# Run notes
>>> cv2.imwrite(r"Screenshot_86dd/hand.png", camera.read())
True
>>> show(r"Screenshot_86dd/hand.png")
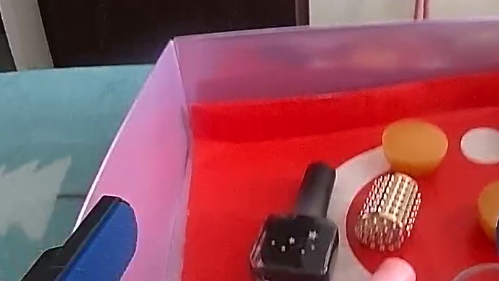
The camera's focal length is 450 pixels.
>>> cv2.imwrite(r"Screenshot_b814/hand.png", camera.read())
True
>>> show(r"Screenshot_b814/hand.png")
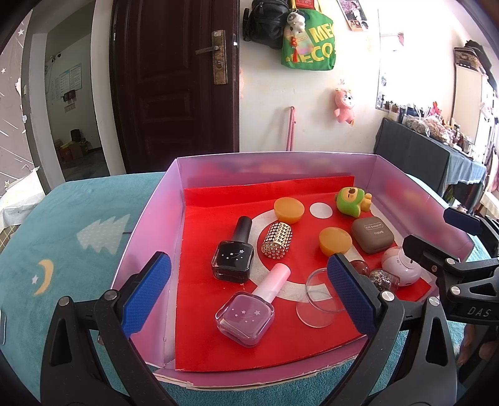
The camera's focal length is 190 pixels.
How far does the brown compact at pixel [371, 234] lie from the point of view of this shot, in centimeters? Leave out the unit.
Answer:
18.1
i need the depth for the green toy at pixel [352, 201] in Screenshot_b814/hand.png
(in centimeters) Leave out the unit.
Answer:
21.5
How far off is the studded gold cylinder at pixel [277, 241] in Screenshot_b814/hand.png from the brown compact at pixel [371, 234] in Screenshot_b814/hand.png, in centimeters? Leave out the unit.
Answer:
11.2
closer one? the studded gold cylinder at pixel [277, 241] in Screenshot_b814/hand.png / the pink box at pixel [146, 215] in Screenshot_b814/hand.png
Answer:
pink box
